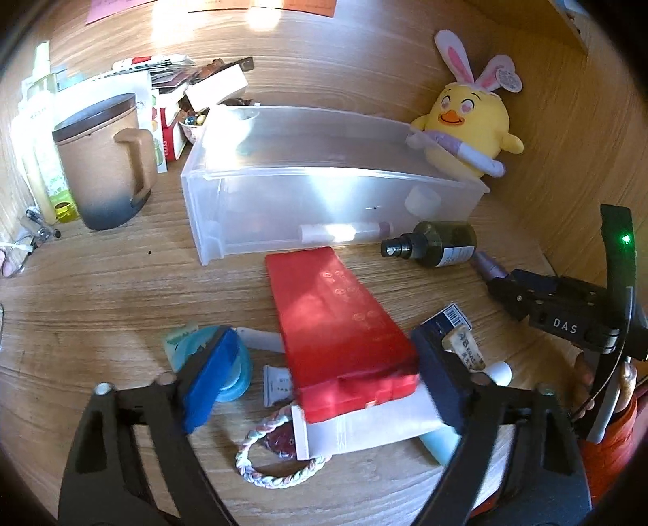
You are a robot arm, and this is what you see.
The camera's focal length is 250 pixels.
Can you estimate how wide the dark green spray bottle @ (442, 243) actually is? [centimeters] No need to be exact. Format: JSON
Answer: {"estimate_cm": 4}
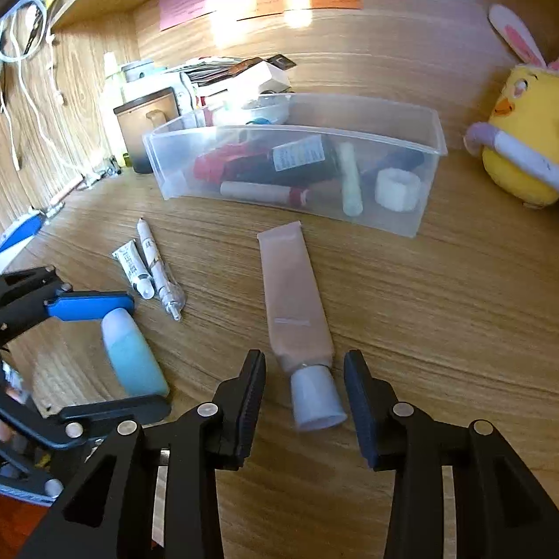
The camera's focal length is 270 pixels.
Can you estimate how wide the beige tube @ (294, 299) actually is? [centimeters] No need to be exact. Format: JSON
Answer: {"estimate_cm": 3}
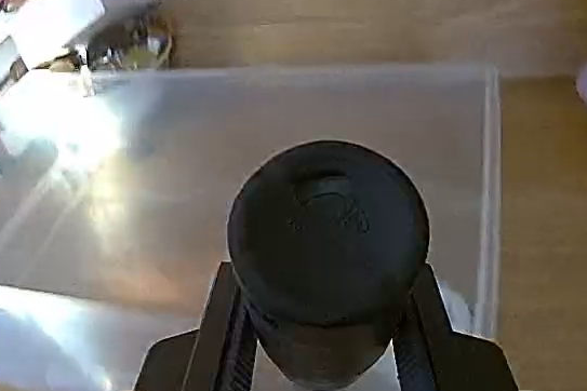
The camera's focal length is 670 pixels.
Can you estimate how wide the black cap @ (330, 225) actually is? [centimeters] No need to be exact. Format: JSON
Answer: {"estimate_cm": 3}
